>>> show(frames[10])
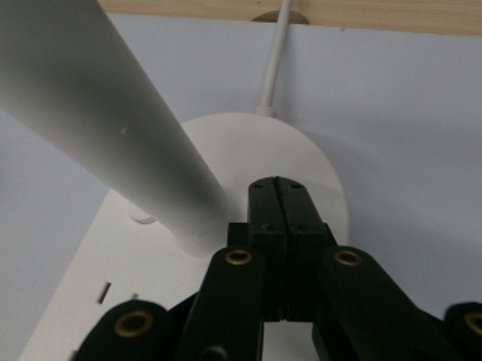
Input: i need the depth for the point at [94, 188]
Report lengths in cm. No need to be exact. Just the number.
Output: 19
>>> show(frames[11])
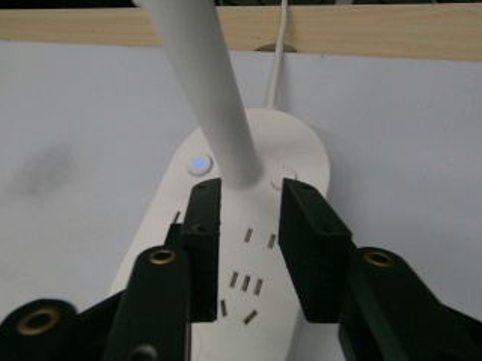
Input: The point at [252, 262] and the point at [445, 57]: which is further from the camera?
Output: point at [445, 57]
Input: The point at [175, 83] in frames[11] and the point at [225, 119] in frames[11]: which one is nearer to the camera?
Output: point at [225, 119] in frames[11]
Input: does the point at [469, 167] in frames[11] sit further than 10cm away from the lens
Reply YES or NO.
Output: YES
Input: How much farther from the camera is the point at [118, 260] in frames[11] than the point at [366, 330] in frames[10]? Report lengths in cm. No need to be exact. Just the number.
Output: 16
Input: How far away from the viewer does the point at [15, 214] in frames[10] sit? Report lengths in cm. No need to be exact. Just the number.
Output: 19
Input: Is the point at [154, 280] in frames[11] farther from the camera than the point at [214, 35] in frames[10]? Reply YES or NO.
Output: NO
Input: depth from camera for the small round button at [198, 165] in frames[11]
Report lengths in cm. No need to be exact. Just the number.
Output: 20
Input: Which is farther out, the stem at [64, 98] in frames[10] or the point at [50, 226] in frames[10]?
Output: point at [50, 226] in frames[10]
